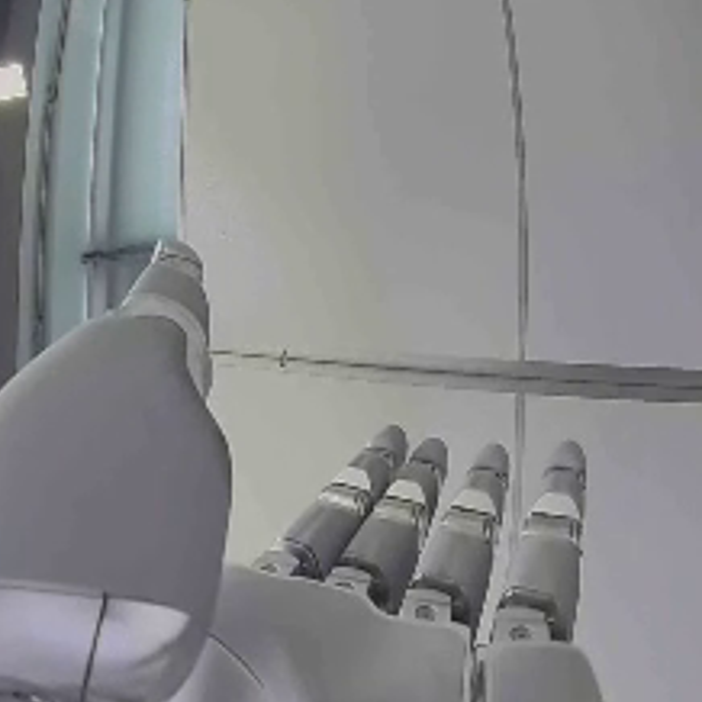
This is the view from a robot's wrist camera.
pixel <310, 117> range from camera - 99.4 cm.
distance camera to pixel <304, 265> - 103.4 cm.
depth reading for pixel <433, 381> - 94.7 cm.
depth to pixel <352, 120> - 96.3 cm.
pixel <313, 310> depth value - 103.5 cm.
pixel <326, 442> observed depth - 102.7 cm.
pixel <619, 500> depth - 83.1 cm.
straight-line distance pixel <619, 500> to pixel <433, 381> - 45.3 cm.
